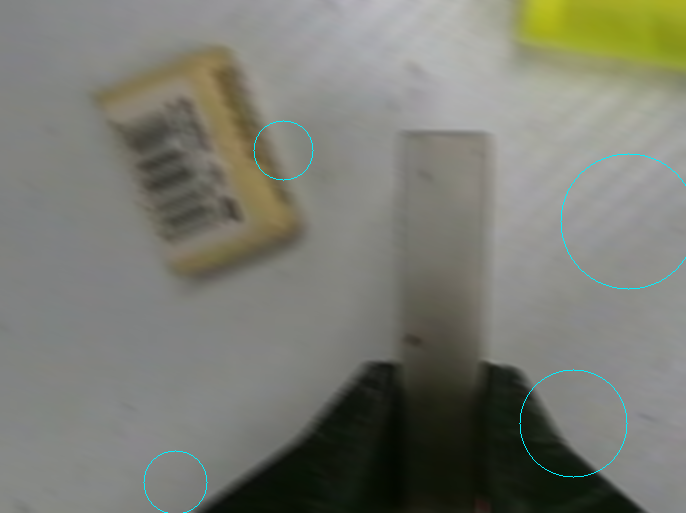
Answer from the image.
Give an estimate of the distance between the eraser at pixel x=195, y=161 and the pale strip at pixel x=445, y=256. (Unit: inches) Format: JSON {"value_in": 2.0}
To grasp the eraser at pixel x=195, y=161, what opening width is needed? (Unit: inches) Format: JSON {"value_in": 0.9}
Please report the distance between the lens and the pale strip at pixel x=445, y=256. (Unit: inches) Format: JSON {"value_in": 5.1}
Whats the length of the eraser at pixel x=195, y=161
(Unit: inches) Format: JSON {"value_in": 1.3}
